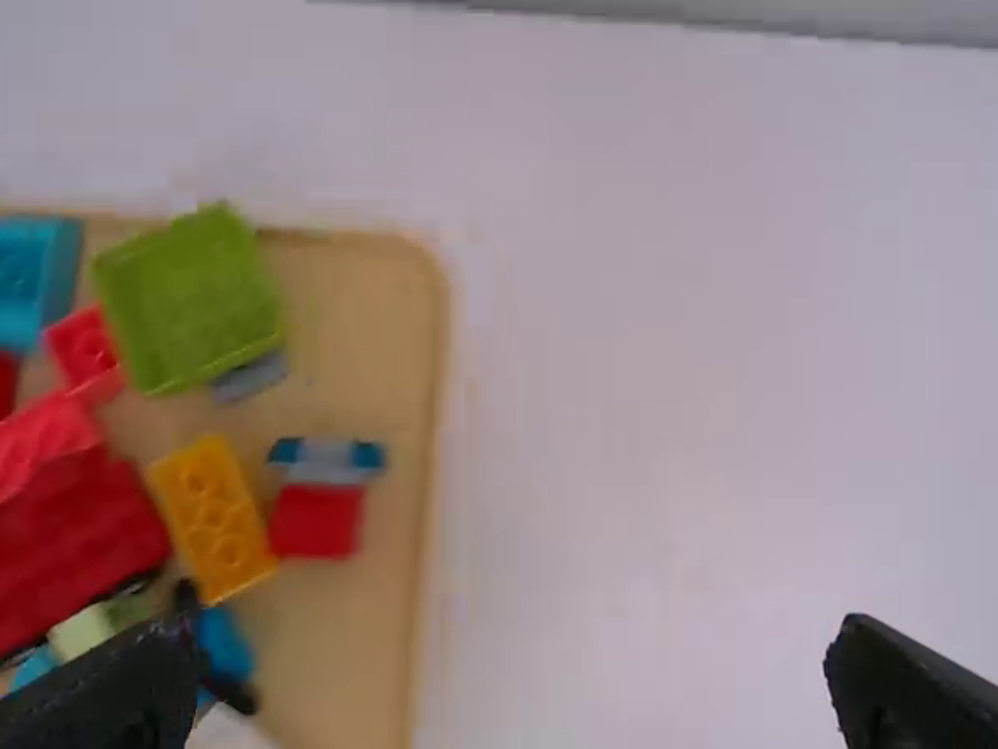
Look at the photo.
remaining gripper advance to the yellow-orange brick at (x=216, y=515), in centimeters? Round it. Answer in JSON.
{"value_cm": 16}
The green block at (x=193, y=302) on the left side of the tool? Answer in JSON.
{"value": true}
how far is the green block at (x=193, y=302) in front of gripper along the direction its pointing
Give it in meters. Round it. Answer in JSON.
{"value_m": 0.21}
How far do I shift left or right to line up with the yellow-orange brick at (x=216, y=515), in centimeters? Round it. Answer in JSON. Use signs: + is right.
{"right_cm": -12}
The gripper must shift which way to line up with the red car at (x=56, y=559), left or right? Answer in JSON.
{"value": "left"}
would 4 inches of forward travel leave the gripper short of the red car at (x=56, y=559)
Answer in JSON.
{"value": true}
